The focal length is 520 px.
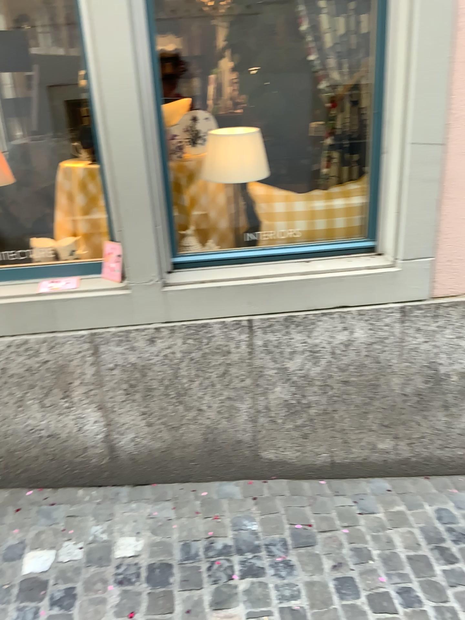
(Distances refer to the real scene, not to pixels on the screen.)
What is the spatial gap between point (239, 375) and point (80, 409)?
0.67 metres

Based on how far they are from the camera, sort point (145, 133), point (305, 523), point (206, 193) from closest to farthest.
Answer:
point (145, 133) < point (305, 523) < point (206, 193)

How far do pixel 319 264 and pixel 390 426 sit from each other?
2.59ft

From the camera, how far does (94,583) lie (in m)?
1.78

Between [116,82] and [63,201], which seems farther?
[63,201]

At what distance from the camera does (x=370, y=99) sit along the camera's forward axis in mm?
2150

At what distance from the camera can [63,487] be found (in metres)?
2.21

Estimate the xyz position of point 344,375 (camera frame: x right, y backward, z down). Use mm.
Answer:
(468, -2152, 300)

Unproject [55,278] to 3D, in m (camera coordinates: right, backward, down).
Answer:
(-0.71, -2.08, -0.10)

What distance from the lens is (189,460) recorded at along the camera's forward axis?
2242 mm

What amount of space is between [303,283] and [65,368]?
3.27ft

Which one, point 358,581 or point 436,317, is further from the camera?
point 436,317

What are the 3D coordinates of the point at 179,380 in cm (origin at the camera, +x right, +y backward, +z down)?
(-21, -210, 31)

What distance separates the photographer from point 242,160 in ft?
6.78

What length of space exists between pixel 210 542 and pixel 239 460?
0.39 metres

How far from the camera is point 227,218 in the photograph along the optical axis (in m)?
2.37

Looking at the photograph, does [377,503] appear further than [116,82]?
Yes

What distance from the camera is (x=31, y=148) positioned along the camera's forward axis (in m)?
3.43

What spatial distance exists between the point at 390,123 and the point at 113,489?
185cm

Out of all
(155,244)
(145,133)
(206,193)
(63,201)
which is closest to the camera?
(145,133)

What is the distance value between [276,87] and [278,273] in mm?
1637

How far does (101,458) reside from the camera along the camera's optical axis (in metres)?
2.20

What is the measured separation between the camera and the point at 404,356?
2145 millimetres
